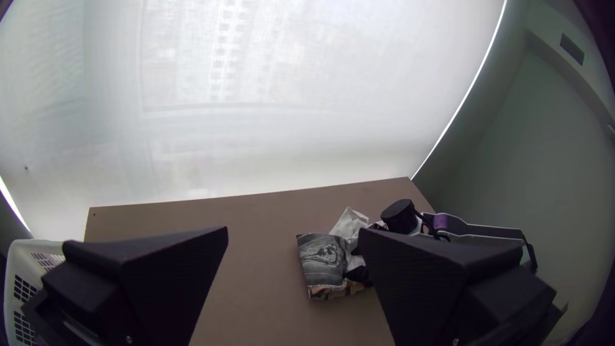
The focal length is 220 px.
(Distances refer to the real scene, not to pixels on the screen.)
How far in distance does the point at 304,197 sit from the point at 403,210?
0.348 m

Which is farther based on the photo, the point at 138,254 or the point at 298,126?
the point at 298,126

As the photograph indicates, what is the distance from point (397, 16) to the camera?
1.423 feet

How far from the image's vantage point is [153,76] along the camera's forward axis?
1.210 ft

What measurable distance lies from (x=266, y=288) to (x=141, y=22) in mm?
622

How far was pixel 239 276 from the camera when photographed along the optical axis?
1.465 feet

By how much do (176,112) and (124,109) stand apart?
0.134m

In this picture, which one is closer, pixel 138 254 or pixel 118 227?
pixel 138 254

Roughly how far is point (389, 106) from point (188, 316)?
2.544 feet

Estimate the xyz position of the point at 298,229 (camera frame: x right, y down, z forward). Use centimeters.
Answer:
(1.8, 13.9, 58.3)

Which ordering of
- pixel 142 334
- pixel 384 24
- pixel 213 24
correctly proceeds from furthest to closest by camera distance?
pixel 384 24 > pixel 213 24 > pixel 142 334

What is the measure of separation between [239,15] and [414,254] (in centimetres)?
47.7

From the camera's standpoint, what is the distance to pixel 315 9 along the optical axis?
15.08 inches

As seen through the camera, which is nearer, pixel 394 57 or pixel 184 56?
pixel 184 56

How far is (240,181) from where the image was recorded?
2.221 feet

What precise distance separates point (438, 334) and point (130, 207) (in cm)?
64.0

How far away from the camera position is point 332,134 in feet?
2.235

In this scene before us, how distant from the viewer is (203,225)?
1.675 feet

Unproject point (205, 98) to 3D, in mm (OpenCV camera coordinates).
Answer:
(-197, -181, 458)

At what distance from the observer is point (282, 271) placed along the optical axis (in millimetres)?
483

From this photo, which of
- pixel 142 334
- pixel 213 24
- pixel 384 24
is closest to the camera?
pixel 142 334

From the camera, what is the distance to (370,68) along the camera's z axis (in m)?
0.541

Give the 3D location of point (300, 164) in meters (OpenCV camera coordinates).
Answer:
(0.027, -0.040, 0.724)
